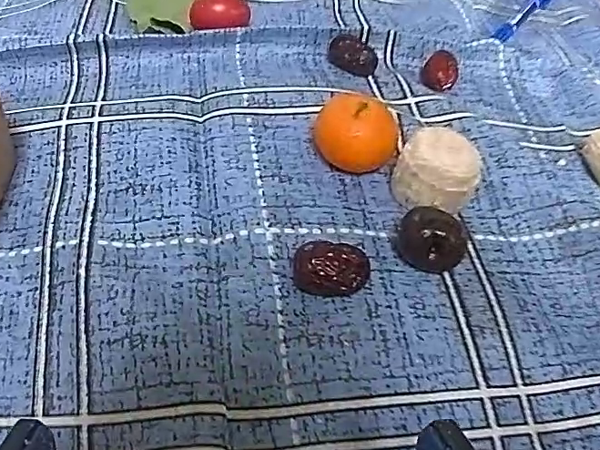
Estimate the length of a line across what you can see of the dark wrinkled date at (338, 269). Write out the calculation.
True size ≈ 2.8 cm
Endpoints: (292, 269), (370, 269)
Size in pixels = 370 - 292 = 78 px
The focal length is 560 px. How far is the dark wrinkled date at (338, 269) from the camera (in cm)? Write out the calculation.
Distance = focal length * true size / size in pixels = 560 * 2.8 / 78 = 20.1 cm
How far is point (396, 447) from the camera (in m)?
0.168
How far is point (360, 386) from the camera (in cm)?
18.0
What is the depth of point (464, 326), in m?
0.194
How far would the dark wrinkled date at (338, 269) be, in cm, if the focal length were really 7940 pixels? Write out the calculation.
Distance = focal length * true size / size in pixels = 7940 * 2.8 / 78 = 285.0 cm
